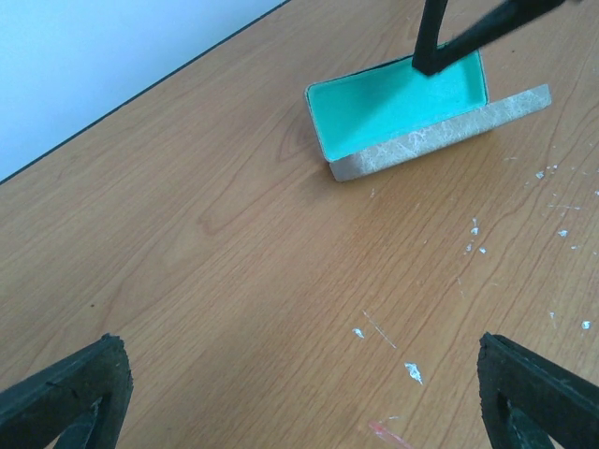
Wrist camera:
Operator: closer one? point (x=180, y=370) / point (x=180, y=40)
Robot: point (x=180, y=370)
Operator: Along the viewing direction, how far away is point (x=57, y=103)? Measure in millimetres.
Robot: 377
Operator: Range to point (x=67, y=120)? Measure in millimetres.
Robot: 393
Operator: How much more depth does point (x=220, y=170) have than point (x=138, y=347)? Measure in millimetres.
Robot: 88
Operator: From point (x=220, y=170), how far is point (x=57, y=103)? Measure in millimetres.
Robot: 205
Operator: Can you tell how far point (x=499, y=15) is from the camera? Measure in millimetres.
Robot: 192
